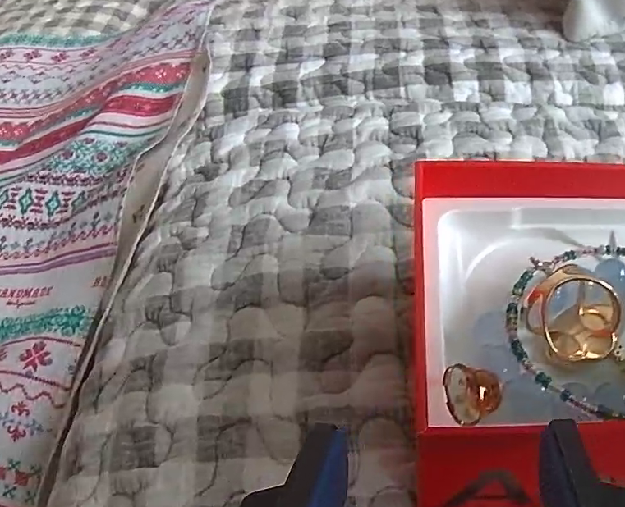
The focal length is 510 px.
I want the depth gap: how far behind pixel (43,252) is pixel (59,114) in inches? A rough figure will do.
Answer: It's 3in farther away.
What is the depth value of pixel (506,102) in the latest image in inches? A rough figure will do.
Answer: Pixel (506,102) in the latest image sits about 13in away.
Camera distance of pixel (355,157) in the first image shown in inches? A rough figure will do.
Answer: 11in or so.
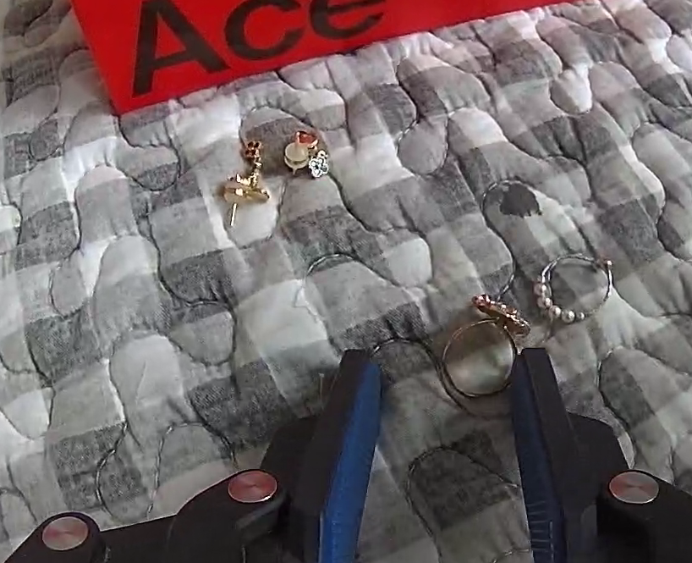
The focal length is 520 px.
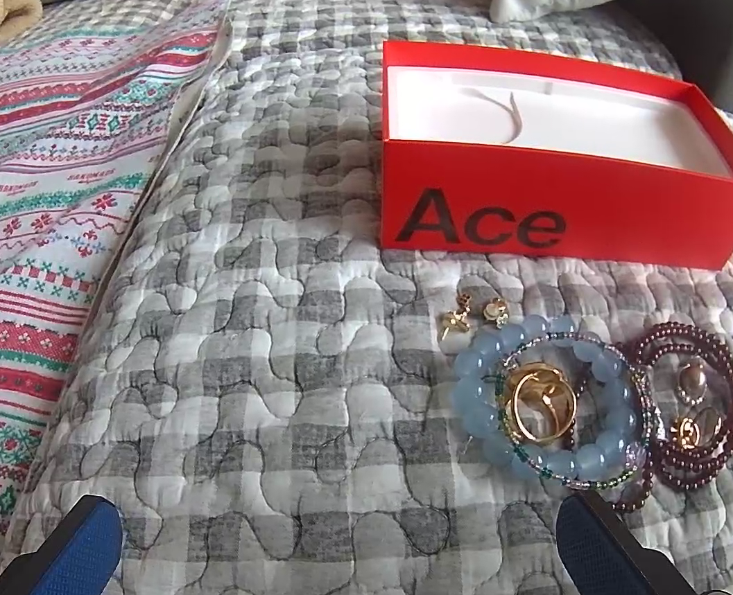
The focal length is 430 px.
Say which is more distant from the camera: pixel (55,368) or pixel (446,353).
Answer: The more distant is pixel (55,368).
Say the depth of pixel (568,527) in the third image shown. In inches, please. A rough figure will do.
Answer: Depth: 4in.
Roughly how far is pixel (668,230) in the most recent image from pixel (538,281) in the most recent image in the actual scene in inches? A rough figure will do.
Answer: Close to 3in.
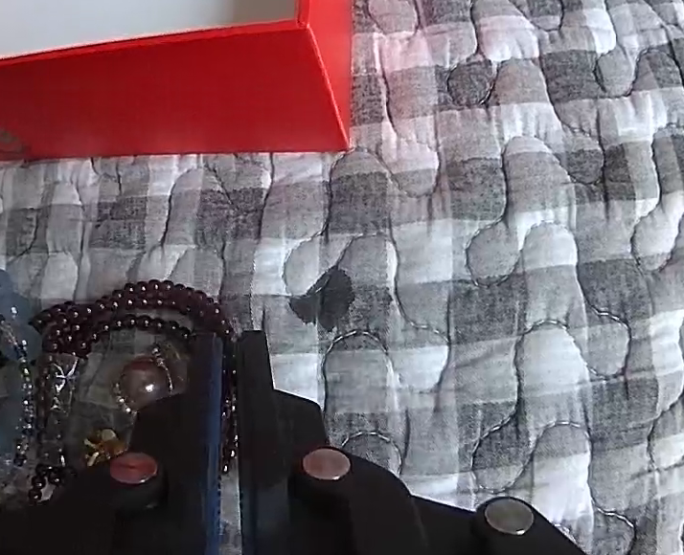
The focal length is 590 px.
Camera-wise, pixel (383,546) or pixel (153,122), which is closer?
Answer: That would be pixel (383,546).
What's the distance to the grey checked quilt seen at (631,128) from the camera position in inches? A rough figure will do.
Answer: That's 6in.
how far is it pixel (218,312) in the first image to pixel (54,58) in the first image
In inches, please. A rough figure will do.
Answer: Estimated: 15in.
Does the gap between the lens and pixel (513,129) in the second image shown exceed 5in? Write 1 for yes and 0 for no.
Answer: 1
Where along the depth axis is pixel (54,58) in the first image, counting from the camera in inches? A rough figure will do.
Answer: It's roughly 19in from the lens.
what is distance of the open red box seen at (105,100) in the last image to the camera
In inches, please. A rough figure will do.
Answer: Looks like 5in.
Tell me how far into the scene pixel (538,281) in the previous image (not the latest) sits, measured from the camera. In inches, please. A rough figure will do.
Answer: It's 8in away.
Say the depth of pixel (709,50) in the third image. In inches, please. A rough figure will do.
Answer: Estimated at 14in.
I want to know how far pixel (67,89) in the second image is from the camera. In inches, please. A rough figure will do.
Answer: Maybe 7in.
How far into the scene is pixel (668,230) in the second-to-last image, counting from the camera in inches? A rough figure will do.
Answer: Around 8in.
